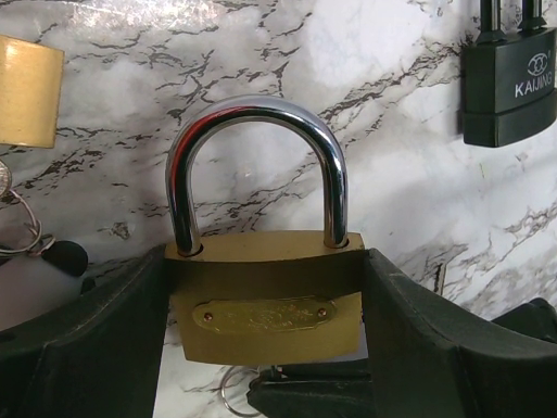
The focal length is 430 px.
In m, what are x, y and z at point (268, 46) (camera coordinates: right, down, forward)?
(-0.003, -0.058, 0.151)

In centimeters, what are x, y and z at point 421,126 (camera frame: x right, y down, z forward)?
(7.0, -4.0, 20.7)

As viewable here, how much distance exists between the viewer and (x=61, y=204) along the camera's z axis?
130 millimetres

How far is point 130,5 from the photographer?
0.124 m

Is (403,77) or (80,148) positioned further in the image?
(403,77)

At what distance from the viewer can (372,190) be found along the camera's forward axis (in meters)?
0.202

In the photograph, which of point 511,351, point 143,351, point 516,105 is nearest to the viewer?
point 511,351

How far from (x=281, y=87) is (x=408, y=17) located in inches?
2.76

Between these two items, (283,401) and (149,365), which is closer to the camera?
(149,365)

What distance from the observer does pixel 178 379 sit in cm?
17.5

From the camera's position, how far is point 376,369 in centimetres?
11.8

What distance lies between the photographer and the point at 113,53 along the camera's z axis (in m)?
0.125

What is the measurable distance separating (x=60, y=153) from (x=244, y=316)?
77mm

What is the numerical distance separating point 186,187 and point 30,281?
0.158 ft

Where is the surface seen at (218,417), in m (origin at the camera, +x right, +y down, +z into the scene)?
(-0.027, 0.095, 0.194)

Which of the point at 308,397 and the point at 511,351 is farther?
the point at 308,397

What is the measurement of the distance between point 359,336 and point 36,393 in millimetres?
123

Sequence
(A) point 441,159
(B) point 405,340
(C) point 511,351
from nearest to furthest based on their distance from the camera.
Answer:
(C) point 511,351, (B) point 405,340, (A) point 441,159

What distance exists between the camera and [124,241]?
14.5 centimetres

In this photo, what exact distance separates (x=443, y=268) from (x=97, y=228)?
0.654 feet

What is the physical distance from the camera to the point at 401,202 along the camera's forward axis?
21.6 centimetres

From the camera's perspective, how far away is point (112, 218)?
14.0 cm
